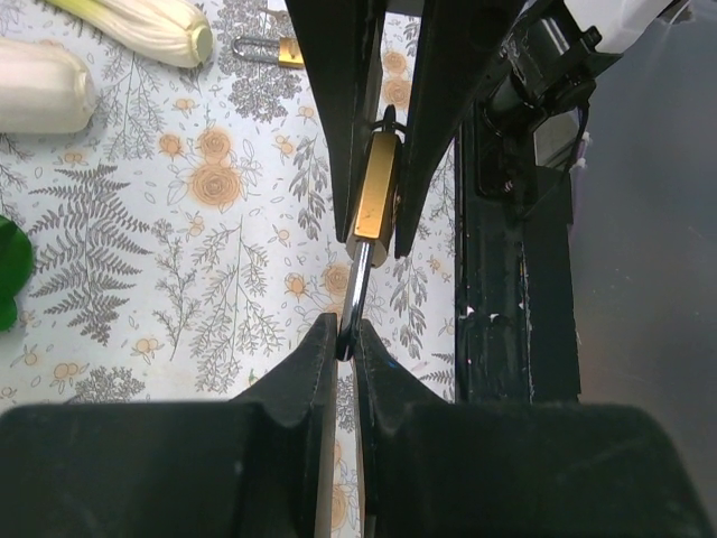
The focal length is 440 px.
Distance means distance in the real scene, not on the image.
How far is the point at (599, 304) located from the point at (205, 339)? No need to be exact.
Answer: My estimate is 39 centimetres.
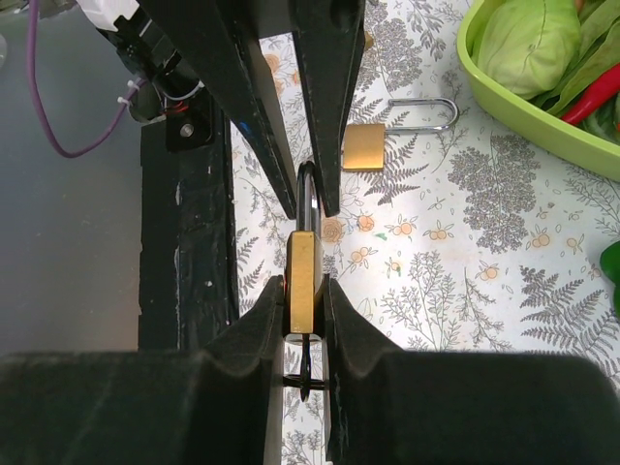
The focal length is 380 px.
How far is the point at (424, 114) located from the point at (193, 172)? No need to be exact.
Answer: My estimate is 30 centimetres.
